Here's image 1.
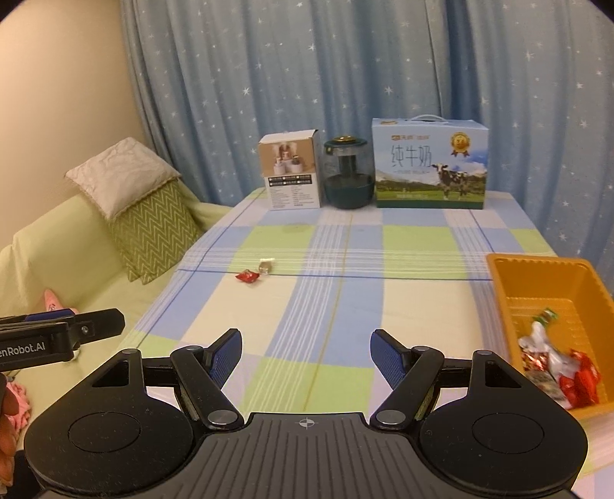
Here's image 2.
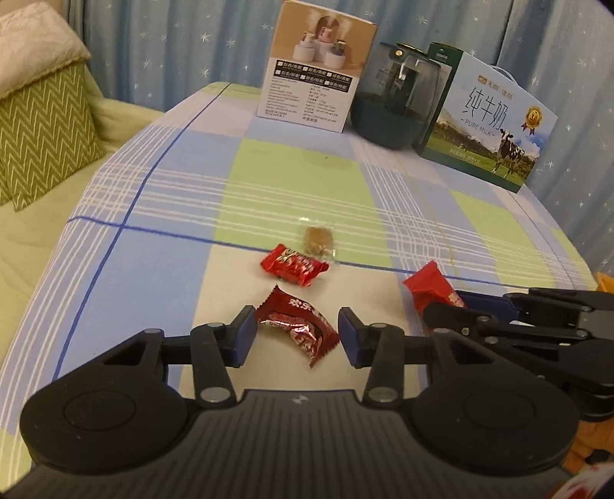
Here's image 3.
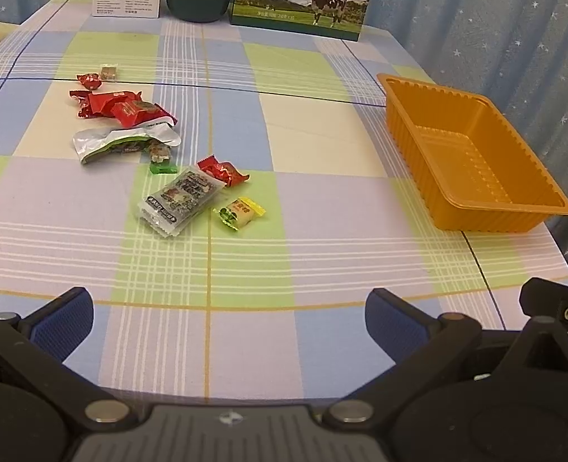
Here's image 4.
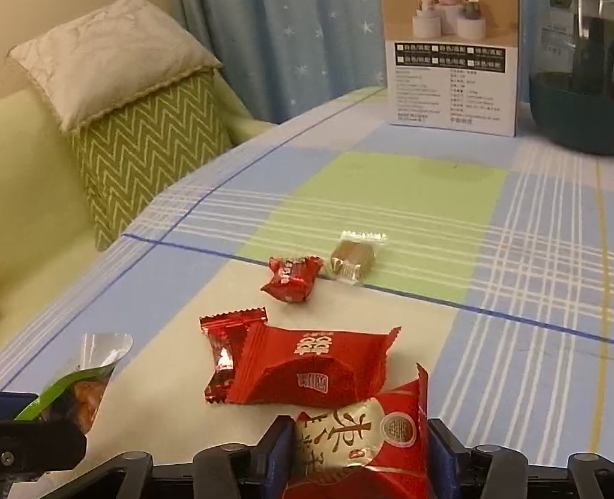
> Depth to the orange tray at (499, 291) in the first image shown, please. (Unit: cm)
30.9 centimetres
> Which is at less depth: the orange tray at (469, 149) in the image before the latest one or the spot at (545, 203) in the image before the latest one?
The spot at (545, 203) in the image before the latest one
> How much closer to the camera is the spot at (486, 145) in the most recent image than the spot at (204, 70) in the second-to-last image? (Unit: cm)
19.5 centimetres
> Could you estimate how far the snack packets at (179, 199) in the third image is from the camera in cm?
37.1 centimetres
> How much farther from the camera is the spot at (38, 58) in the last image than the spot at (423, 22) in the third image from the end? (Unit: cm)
41.5 centimetres
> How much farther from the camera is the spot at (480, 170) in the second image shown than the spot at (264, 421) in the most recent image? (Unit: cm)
26.7 centimetres
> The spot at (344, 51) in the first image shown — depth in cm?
70.8 centimetres
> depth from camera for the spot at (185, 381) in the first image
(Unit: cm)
7.0 centimetres
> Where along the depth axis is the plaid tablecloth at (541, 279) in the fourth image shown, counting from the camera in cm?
22.3 centimetres
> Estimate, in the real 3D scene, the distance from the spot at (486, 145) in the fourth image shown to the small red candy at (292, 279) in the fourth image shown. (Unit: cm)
25.7 centimetres
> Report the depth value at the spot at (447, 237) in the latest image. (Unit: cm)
26.9 centimetres
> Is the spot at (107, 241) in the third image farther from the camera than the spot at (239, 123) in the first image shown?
No
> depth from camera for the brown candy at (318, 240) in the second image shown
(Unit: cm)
22.1 centimetres
